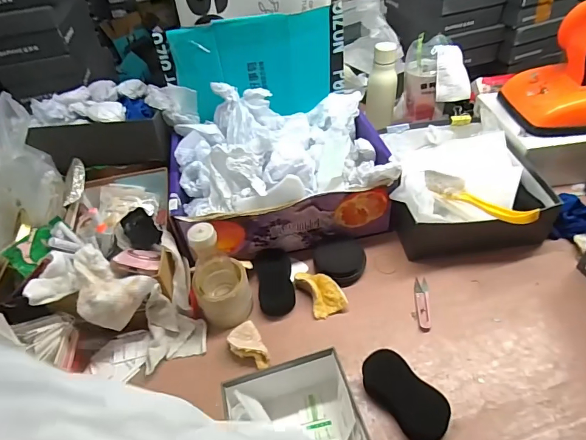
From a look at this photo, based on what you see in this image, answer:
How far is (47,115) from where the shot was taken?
83.2 cm

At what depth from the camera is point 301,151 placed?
0.746 metres

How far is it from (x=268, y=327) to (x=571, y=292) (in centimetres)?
50.5

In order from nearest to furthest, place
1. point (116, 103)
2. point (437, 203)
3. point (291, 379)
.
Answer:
point (291, 379) → point (437, 203) → point (116, 103)

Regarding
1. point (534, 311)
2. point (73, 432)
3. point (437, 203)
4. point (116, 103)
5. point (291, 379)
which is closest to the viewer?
point (73, 432)

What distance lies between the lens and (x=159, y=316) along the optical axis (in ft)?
2.093

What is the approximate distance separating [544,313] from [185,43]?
2.575 ft

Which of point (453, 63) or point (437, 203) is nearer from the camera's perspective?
point (437, 203)

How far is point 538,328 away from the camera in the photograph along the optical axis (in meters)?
0.629

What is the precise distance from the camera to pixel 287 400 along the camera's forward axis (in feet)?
1.884

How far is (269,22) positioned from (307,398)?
0.655 m

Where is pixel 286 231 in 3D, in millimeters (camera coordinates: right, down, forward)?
(-13, 21, 725)

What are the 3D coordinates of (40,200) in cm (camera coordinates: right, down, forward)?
(-46.3, -3.6, 73.7)

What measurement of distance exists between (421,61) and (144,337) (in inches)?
30.91

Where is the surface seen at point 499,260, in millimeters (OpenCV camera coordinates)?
(375, 73, 729)

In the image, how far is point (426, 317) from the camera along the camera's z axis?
0.651m

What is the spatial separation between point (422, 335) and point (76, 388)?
503 millimetres

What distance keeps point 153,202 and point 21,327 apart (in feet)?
1.081

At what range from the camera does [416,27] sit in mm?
1053

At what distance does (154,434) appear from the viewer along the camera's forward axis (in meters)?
0.274

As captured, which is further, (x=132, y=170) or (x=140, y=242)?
(x=132, y=170)

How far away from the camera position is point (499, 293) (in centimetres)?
68.2
